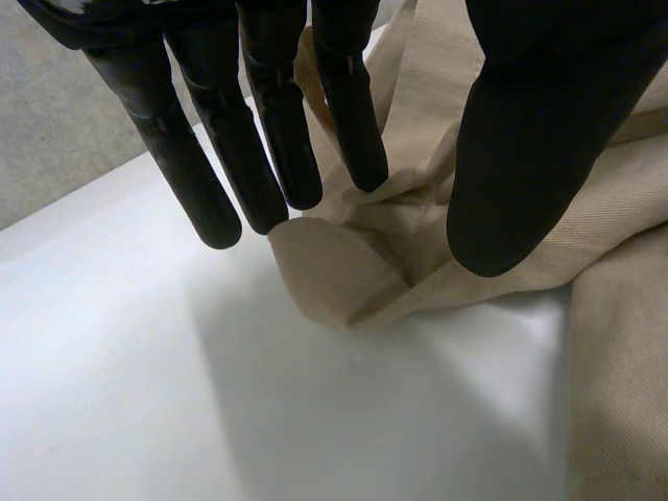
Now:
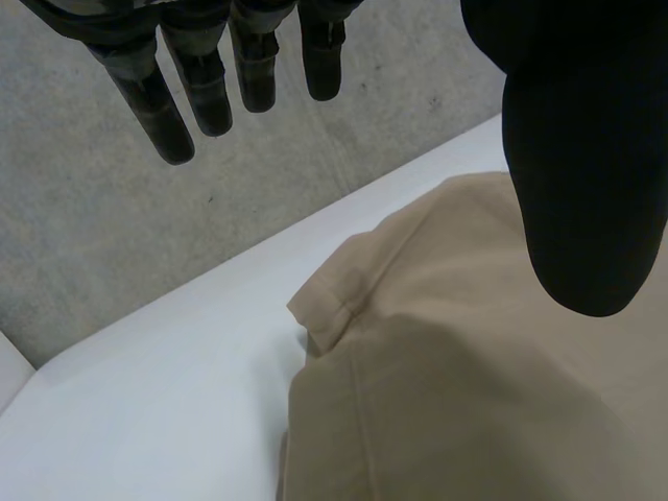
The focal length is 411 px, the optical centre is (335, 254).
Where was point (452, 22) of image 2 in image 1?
out of view
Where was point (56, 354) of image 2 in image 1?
out of view
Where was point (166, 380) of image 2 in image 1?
[115, 267]
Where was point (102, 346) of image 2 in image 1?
[15, 242]
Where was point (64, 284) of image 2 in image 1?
out of view
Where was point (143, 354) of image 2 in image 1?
[75, 243]
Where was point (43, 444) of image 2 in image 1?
out of view
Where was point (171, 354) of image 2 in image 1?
[116, 238]
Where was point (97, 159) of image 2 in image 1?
out of view
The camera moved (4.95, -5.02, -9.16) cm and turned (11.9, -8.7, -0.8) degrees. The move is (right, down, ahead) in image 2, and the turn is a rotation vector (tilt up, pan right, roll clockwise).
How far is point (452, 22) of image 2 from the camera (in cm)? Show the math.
In image 1: out of view, so can't triangulate
Depth by eye ≈ 69.8 cm
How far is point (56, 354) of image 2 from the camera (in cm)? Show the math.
In image 1: out of view, so can't triangulate
Depth by eye ≈ 63.4 cm
